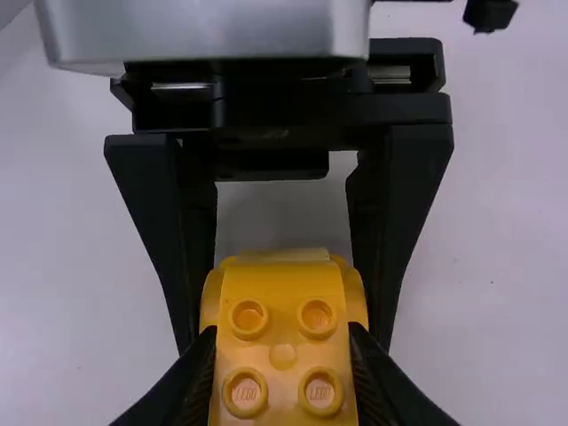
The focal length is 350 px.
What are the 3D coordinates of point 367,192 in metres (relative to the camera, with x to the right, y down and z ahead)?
(0.027, -0.008, 0.114)

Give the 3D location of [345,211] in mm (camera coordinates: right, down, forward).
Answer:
(29, -3, 167)

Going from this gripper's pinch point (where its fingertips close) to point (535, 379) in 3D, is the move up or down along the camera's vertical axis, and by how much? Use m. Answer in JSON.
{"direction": "down", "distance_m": 0.023}

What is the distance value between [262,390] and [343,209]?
10.6cm

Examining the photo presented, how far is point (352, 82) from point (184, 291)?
0.078 meters

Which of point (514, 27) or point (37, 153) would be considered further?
point (514, 27)

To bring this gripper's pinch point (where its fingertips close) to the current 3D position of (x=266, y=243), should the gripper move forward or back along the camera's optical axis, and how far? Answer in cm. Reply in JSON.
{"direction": "forward", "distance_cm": 6.4}

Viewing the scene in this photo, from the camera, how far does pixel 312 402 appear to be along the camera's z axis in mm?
76

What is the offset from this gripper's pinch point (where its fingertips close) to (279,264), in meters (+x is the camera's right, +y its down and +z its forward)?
(-0.002, -0.021, 0.004)

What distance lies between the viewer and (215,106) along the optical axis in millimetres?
94

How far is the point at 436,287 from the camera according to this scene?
144 millimetres

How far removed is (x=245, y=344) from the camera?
83 millimetres

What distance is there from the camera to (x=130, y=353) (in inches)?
5.22

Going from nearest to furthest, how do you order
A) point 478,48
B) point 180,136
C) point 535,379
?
point 180,136 → point 535,379 → point 478,48

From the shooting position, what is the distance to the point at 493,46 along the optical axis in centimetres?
24.2

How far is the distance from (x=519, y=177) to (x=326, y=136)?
0.130 meters

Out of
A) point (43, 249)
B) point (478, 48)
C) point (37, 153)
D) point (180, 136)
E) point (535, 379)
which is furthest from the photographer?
point (478, 48)

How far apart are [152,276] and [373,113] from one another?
113 mm

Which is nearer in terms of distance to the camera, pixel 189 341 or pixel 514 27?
pixel 189 341

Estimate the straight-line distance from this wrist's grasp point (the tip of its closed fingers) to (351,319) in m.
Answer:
0.019

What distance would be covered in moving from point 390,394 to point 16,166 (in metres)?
0.218

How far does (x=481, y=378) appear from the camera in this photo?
0.124 meters

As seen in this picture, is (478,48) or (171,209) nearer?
(171,209)

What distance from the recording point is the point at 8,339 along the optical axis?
137mm

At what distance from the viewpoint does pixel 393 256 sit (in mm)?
106

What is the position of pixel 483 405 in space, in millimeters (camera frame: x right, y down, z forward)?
(69, 65, 120)

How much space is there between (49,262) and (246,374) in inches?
4.93
